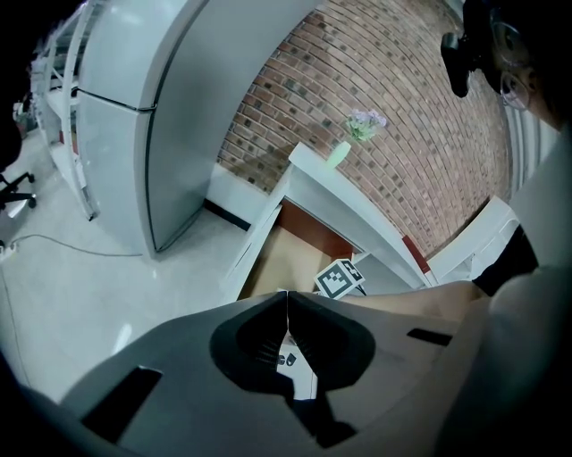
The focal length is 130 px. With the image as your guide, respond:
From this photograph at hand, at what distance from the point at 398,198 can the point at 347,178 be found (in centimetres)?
46.7

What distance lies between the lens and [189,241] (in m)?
0.76

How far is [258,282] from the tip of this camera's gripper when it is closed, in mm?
283

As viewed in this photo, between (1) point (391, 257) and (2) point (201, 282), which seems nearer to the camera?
(1) point (391, 257)

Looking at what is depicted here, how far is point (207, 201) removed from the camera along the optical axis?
0.98 meters

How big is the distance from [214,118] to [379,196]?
3.671 ft

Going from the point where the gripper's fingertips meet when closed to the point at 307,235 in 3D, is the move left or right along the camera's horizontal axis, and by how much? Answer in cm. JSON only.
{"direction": "right", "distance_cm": 6.0}

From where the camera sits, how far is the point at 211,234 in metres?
0.88

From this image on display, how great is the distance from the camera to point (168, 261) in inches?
23.81

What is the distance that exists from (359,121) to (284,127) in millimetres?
411

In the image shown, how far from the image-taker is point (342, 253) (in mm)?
466

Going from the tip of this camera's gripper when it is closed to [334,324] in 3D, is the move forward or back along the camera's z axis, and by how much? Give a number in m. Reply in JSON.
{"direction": "back", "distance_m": 0.055}

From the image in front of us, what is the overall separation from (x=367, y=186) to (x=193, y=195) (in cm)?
117.2

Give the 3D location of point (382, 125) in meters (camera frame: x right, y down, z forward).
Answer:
(0.416, -0.446, 0.430)

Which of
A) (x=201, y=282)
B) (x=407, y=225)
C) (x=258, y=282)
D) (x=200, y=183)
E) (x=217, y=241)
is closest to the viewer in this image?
(x=258, y=282)

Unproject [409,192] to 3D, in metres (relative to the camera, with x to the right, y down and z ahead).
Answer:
(0.938, -0.267, 0.808)

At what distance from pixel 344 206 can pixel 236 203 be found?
86.3cm

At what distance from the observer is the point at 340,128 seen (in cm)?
64.4

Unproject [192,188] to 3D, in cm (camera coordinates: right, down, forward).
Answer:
(-57.0, -23.0, 69.5)

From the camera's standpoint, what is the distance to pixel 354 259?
1.415 ft

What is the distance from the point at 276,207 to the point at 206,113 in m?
0.51

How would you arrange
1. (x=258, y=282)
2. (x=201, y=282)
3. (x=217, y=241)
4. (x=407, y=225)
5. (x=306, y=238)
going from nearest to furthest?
(x=258, y=282), (x=306, y=238), (x=201, y=282), (x=217, y=241), (x=407, y=225)

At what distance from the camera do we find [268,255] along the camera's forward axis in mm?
399

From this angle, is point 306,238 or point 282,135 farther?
point 282,135

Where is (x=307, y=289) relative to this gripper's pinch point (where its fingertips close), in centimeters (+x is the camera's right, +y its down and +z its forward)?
(5.7, 15.6, 31.2)

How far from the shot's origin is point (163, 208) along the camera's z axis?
488 millimetres

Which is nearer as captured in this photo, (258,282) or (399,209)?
(258,282)
